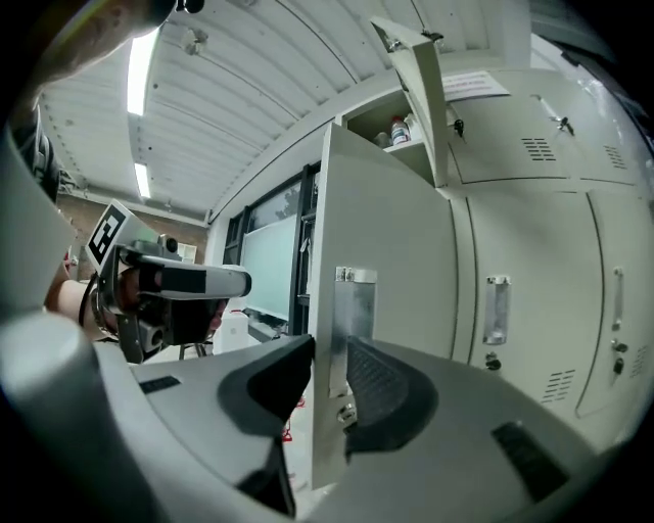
depth diff the spot at pixel 418,148 - the spot at pixel 434,247 (metres): 0.17
depth diff the spot at pixel 233,193 - the spot at pixel 419,162 (metres): 2.01
depth diff the spot at pixel 270,231 - the spot at pixel 307,285 (metres): 0.59
range the spot at pixel 307,285 to the spot at pixel 419,162 (metres): 1.35
distance from camera to the spot at pixel 264,302 (metres): 1.99
the spot at pixel 434,247 to the spot at pixel 233,193 dist (metres): 3.19
